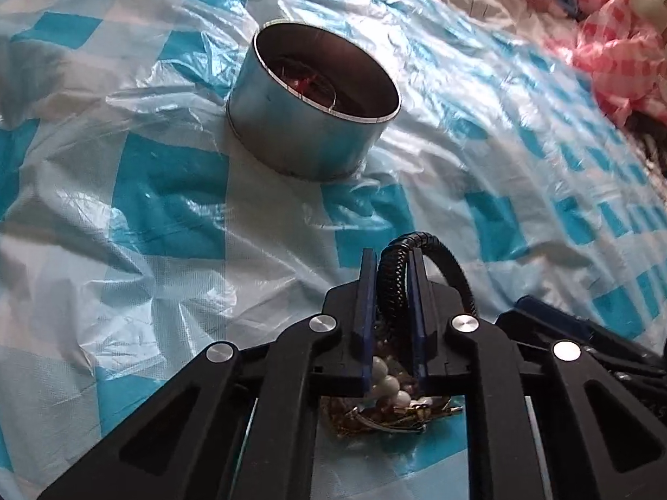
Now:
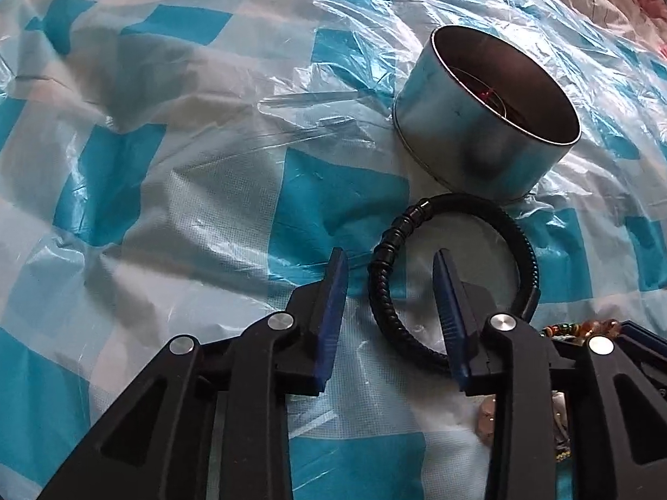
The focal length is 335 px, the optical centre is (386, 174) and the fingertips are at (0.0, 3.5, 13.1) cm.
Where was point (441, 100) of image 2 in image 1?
[255, 87]
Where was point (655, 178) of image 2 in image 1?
[506, 157]
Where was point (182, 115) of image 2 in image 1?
[51, 110]
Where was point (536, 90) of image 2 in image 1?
[365, 77]
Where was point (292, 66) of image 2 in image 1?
[139, 64]
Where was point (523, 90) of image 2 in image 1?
[354, 77]
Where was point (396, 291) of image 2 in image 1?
[217, 253]
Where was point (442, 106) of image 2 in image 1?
[256, 92]
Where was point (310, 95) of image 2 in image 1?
[151, 88]
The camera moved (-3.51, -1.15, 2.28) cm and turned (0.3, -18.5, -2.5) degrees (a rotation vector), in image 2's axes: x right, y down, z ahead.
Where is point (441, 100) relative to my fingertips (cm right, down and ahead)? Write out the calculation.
Match in image 1: (255, 87)
Lens distortion: too large to triangulate
Depth by eye ≈ 14.6 cm
Right of the camera = (x - centre x) * depth / focal length = (441 - 386) * 14.6 / 335 = 2.4 cm
Down from the camera = (y - centre y) * depth / focal length = (100 - 174) * 14.6 / 335 = -3.2 cm
From the fingertips = (right, down, depth) - fingertips = (2.4, -3.2, 14.6) - (0.0, 3.5, 13.1) = (2.4, -6.7, 1.5) cm
Is that point where the fingertips would close? no
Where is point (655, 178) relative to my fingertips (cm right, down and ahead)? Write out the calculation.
Match in image 1: (506, 157)
Lens distortion: too large to triangulate
Depth by eye ≈ 21.8 cm
Right of the camera ≈ 23.1 cm
Down from the camera ≈ 0.3 cm
From the fingertips = (right, down, depth) - fingertips = (23.1, 0.3, 21.8) - (0.0, 3.5, 13.1) = (23.1, -3.2, 8.7) cm
Is that point where the fingertips would close? no
